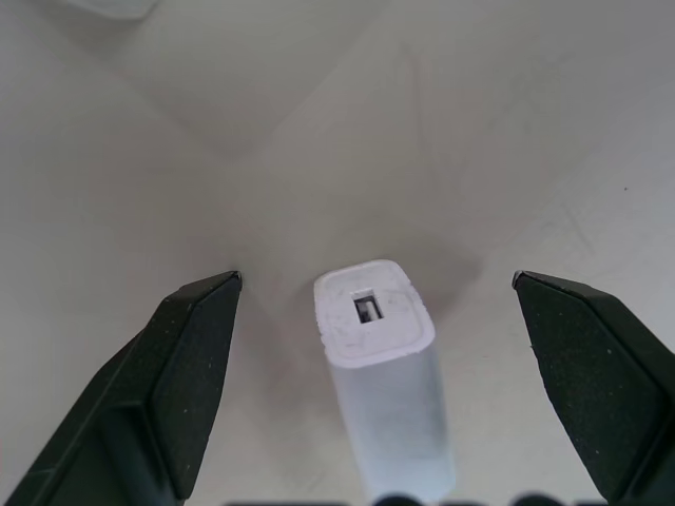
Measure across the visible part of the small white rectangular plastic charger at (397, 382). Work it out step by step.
Physical span ≈ 2.2 cm
Endpoints: (338, 399), (439, 371)
Span in pixels = sqrt((439 - 338)^2 + (399 - 371)^2) = 105 px
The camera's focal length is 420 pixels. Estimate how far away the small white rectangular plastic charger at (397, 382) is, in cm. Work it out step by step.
Depth = focal length * physical span / span in pixels = 420 * 2.2 / 105 = 8.8 cm
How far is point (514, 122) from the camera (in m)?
0.097
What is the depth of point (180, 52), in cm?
8.3
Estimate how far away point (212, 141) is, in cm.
9.1
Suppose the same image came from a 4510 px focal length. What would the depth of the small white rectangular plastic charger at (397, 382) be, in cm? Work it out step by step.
Depth = focal length * physical span / span in pixels = 4510 * 2.2 / 105 = 94.5 cm
